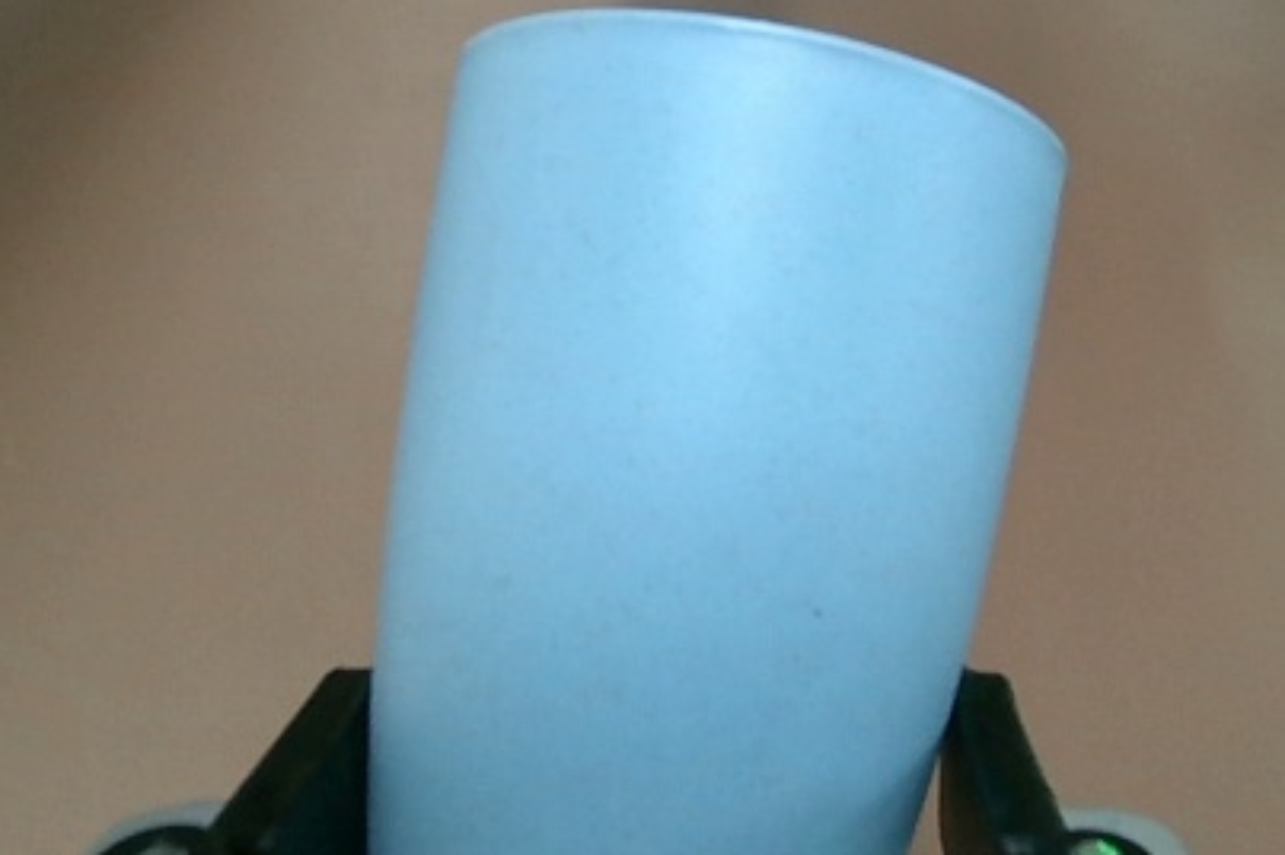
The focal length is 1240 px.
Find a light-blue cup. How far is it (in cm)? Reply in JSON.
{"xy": [738, 269], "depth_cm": 11.7}
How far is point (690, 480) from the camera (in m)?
0.117
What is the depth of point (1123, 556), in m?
0.578
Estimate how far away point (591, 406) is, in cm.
11.8
